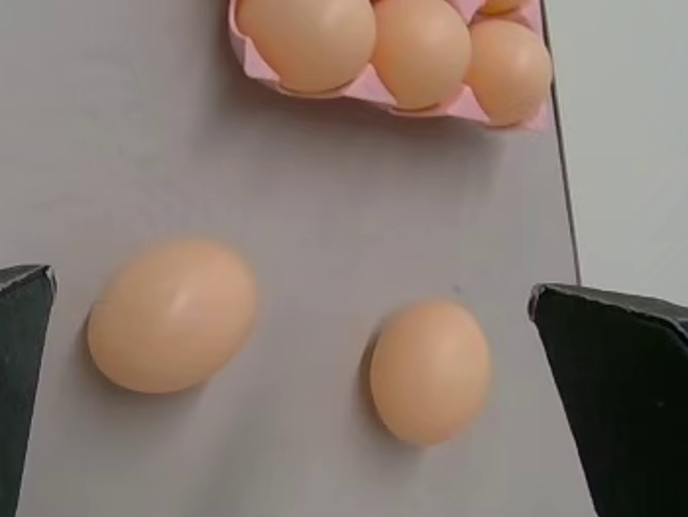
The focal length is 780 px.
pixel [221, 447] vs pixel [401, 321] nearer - pixel [221, 447]
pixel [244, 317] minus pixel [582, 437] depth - 107 millimeters
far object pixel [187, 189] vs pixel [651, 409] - pixel [187, 189]
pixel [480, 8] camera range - 302 millimeters
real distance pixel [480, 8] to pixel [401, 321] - 131 millimeters
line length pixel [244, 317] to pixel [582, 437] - 120 millimeters
